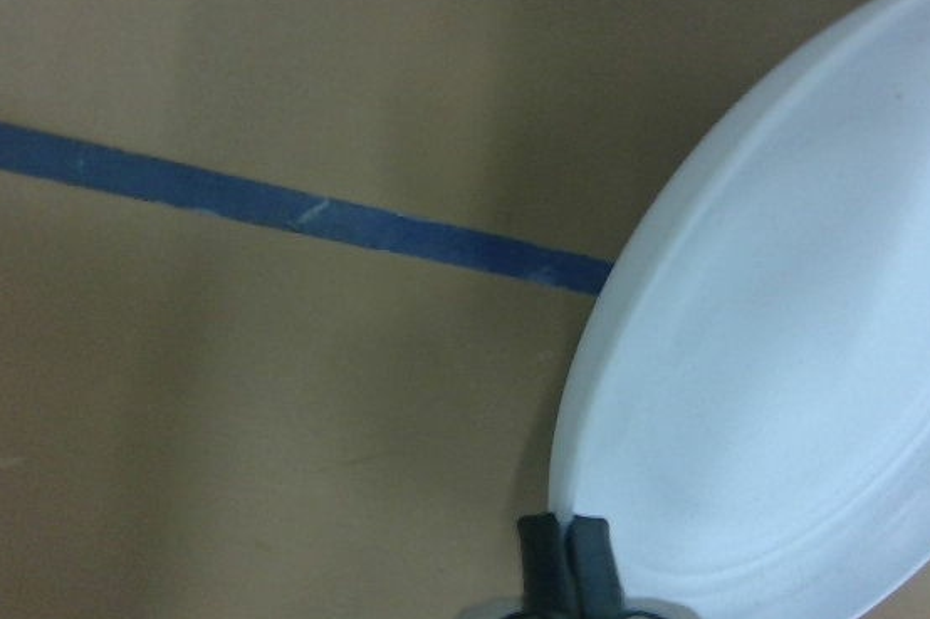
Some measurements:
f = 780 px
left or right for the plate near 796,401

Right for the plate near 796,401.

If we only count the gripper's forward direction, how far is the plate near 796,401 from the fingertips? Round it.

Around 6 centimeters to go.

